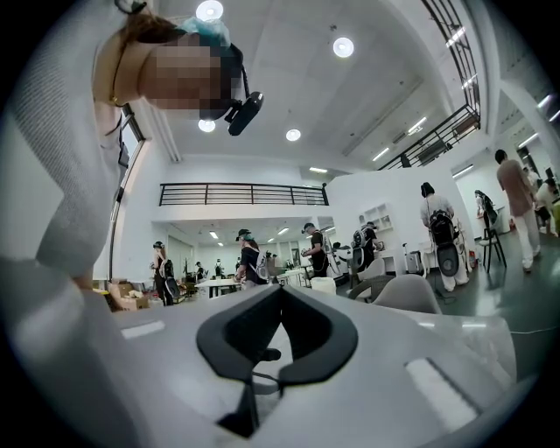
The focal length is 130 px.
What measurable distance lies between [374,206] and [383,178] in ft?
2.68

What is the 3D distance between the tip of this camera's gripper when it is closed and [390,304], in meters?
0.84

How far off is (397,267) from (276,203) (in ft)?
12.85

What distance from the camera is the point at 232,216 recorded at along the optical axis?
3.89 m

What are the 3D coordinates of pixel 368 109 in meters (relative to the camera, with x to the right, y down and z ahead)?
(3.558, -4.590, 3.960)

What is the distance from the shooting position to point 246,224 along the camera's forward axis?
4.61m

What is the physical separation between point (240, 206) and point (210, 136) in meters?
3.27

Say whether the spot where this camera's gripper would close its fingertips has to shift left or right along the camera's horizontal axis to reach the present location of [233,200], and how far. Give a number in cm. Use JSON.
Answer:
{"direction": "left", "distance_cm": 164.9}

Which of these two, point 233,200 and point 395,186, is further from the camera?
point 233,200

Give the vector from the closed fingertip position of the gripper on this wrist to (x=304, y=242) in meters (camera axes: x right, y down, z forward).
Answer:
(1.567, 1.577, 9.218)

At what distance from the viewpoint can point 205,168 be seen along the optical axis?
4175mm

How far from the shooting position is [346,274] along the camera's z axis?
3522 mm

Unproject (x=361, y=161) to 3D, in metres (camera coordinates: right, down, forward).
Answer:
(4.852, -3.624, 7.093)

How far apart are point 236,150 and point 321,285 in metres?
5.61

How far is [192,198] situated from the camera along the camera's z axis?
3779 mm

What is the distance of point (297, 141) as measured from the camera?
5554 mm

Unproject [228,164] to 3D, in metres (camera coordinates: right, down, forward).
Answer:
(-2.019, -2.052, 4.514)

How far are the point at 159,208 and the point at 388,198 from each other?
6448mm

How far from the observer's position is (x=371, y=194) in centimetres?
332.2

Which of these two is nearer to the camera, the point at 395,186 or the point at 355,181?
the point at 395,186

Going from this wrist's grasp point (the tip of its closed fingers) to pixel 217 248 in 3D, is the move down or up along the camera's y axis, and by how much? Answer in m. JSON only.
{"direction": "down", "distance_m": 1.486}

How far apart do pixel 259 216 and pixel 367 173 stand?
3.54 meters

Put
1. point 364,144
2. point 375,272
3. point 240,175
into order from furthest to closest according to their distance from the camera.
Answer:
point 364,144, point 240,175, point 375,272

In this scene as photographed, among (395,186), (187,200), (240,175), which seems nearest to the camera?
(395,186)

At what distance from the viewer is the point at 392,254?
98.59 inches

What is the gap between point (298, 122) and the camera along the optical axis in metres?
4.62
